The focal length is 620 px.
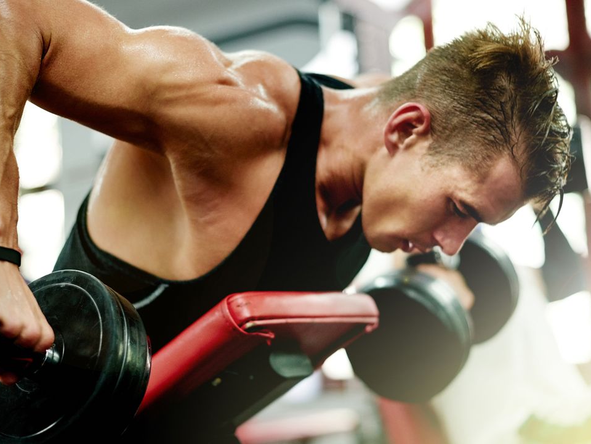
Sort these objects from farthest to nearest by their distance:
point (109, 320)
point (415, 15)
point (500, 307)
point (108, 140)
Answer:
point (108, 140), point (415, 15), point (500, 307), point (109, 320)

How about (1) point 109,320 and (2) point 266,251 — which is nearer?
(1) point 109,320

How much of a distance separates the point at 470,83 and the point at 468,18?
2445 mm

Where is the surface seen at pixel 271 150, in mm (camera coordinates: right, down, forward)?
(-41, -119, 1029)

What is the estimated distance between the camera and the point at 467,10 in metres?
3.34

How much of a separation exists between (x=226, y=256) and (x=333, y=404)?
10.8 ft

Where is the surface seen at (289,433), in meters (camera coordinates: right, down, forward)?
(-0.03, 1.18, 3.43)

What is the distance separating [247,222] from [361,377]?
61cm

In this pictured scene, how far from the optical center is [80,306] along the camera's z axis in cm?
75

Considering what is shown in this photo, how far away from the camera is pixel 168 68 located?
2.87 feet

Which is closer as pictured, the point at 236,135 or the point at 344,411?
the point at 236,135

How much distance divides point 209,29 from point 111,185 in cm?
377

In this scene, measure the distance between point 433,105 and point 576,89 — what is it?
207 cm

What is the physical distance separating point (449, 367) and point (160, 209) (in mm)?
755

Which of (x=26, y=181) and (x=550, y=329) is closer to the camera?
(x=550, y=329)

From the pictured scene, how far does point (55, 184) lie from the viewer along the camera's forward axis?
17.1 ft

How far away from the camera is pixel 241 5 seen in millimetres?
4518

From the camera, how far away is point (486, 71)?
1.05m

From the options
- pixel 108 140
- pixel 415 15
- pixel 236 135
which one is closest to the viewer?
pixel 236 135

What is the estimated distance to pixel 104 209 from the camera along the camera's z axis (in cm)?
107

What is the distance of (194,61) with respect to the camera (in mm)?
907

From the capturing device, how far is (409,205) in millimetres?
1096

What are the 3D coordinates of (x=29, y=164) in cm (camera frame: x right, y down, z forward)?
(-236, -51, 542)
